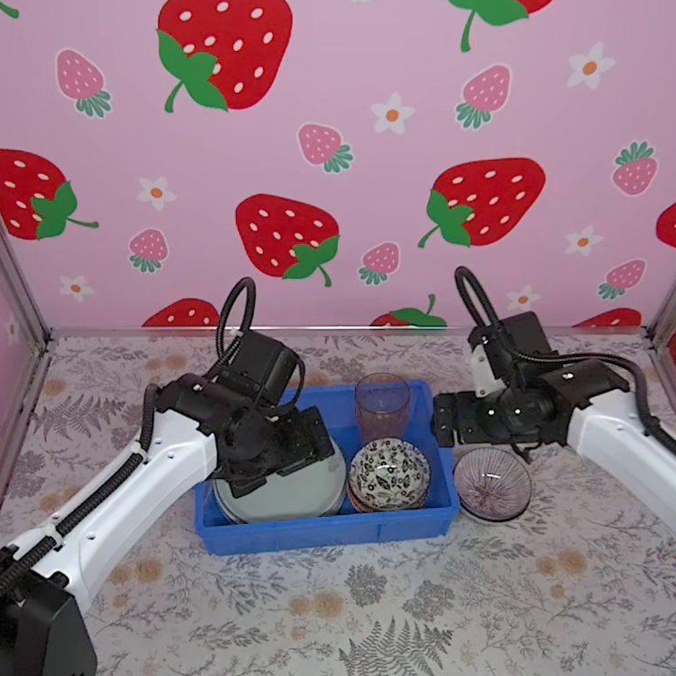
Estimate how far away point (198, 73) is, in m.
0.905
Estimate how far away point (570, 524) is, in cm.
98.9
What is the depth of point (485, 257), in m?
1.153
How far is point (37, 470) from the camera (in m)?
1.049
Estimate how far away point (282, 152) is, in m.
1.003
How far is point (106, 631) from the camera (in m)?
0.888
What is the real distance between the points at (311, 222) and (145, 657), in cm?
71.5
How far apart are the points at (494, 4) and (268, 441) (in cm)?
63.8
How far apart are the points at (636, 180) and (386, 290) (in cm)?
44.2
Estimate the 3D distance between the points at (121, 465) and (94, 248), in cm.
71.4
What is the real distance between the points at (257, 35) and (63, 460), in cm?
70.2
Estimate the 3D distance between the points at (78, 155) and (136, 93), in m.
0.139
